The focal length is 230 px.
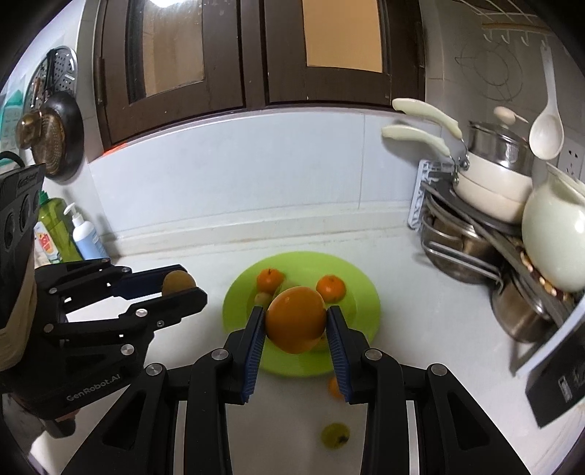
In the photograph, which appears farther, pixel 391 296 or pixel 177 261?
pixel 177 261

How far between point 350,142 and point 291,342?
0.38 m

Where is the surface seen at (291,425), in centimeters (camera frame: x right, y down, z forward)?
(-0.4, 18.7, 19.0)

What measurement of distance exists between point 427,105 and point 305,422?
1.537 ft

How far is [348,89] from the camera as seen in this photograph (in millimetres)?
364

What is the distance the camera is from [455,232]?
0.998ft

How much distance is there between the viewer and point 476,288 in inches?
12.46

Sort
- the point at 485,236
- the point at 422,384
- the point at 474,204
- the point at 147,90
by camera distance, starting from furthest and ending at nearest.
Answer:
the point at 147,90 → the point at 474,204 → the point at 485,236 → the point at 422,384

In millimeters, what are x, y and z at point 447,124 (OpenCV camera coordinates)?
(246, -207, 262)

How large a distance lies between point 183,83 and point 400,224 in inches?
22.47

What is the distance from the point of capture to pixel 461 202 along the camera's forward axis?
0.30 m

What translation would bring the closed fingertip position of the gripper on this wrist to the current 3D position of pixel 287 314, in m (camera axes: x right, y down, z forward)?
(-0.005, -0.006, -0.021)

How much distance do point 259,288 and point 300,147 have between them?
0.25 metres

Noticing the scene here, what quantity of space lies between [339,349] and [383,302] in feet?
0.87

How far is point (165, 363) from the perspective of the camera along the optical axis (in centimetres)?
24.6

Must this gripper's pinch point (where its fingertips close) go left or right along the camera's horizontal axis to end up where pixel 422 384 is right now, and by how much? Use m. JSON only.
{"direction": "right", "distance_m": 0.044}

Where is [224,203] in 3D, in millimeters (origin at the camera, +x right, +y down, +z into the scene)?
(-141, -95, 425)

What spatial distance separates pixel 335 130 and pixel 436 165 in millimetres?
215

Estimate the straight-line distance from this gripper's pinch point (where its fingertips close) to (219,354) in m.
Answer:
0.06

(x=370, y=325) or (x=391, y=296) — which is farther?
(x=391, y=296)

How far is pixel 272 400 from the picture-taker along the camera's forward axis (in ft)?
0.70

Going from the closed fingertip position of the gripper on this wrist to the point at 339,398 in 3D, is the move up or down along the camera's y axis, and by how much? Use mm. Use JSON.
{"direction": "down", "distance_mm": 127}

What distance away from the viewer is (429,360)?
9.17 inches

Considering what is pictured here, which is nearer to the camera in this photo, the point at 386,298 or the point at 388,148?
the point at 386,298

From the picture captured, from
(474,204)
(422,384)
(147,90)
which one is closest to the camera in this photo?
(422,384)

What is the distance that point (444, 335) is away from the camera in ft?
0.84

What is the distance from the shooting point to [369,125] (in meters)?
0.35
